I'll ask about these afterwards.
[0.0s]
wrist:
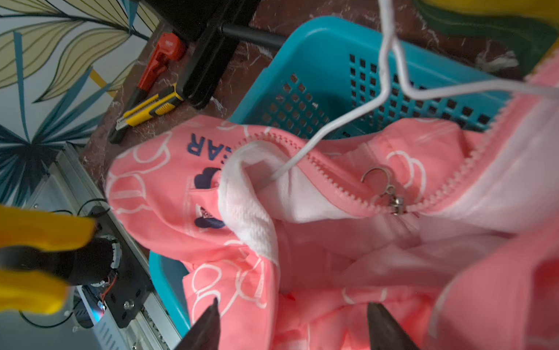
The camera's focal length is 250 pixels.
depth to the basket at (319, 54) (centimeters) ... 22
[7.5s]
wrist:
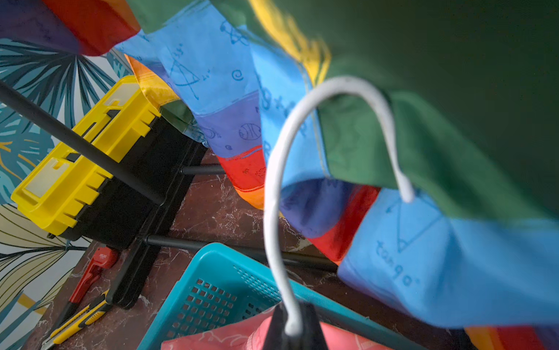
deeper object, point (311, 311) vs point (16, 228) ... point (16, 228)
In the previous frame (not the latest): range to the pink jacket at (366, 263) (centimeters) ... 17
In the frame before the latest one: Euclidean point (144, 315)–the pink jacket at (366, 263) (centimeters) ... 34
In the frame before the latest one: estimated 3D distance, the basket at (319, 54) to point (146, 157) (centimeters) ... 17
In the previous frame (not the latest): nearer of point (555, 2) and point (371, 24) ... point (555, 2)
